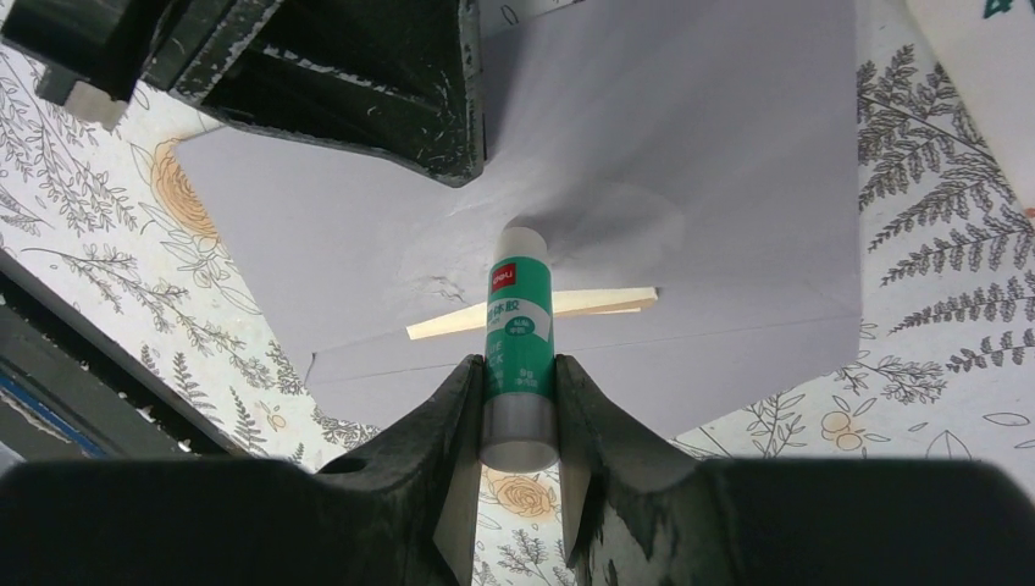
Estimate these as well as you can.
**Question:** Quick one: is the green glue stick under 0.74 cm wide? Reply YES or NO.
**Answer:** NO.

**Question:** Who's farther from the camera here, the green glue stick or the envelope at [670, 104]? Reply in plain English.
**Answer:** My answer is the envelope.

**Question:** For the log: distance between the green glue stick at [519, 418] and the envelope at [670, 104], in centimetres? No need to be exact. Reply in plain English.
**Answer:** About 10 cm.

